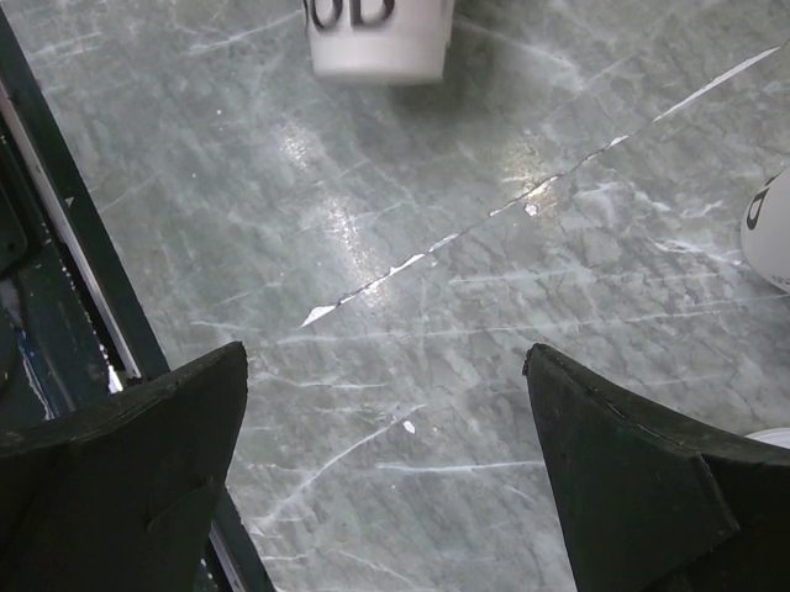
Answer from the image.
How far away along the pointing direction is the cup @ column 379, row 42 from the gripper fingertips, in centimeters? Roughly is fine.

12 centimeters

